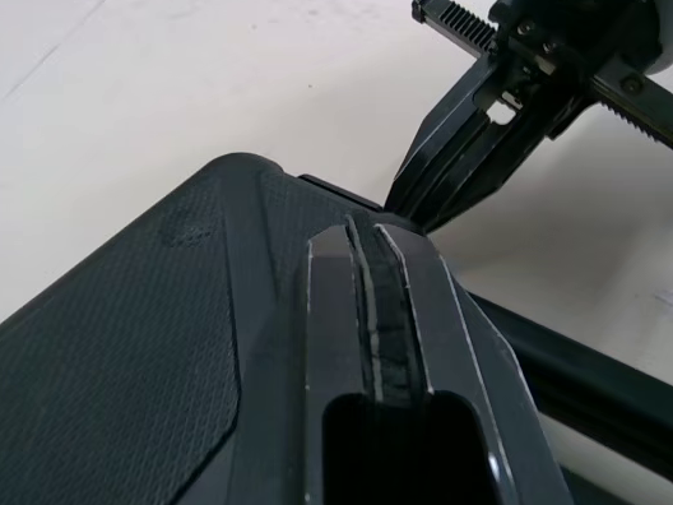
Tell me how far into the scene the textured lid at column 121, row 384 sits, measured from the camera. (in mm)
Answer:
121 mm
Tell me how far into the scene the spot at pixel column 358, row 353 sits, measured from the camera. (in mm)
Answer:
60 mm
Tell me how far into the scene the spot at pixel column 14, row 422 sits, measured from the camera. (in mm)
Answer:
120 mm
Tell me how far into the scene the spot at pixel column 92, row 313 sits, measured from the camera. (in mm)
Answer:
136 mm
